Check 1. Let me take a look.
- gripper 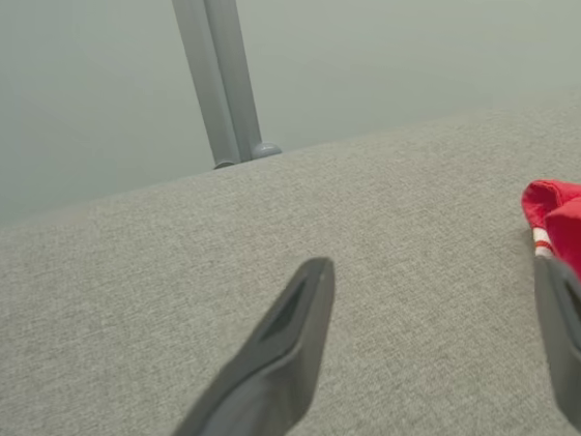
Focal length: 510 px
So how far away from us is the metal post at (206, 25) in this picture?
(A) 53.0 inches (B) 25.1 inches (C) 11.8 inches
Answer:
(B)
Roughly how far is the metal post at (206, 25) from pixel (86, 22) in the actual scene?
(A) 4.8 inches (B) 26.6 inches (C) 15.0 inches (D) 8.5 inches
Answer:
(A)
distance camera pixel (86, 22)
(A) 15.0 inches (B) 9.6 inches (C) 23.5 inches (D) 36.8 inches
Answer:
(C)
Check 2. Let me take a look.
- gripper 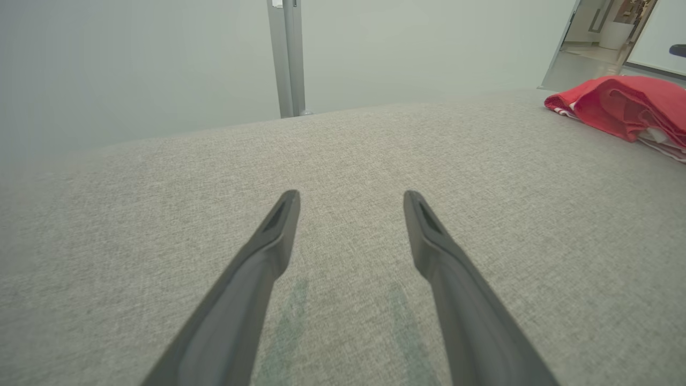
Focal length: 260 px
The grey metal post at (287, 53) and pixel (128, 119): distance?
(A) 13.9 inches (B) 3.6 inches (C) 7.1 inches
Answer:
(A)
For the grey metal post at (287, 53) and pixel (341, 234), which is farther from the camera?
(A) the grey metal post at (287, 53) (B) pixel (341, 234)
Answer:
(A)
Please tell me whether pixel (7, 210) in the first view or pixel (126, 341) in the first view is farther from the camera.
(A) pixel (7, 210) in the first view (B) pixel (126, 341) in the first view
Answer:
(A)
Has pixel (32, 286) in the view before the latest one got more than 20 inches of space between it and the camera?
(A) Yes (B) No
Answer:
(B)
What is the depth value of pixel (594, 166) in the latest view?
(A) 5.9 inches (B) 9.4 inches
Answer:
(B)
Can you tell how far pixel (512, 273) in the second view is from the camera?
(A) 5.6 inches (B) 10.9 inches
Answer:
(A)
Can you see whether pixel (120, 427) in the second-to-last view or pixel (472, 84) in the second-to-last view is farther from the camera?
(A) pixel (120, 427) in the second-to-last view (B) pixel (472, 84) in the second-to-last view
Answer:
(B)
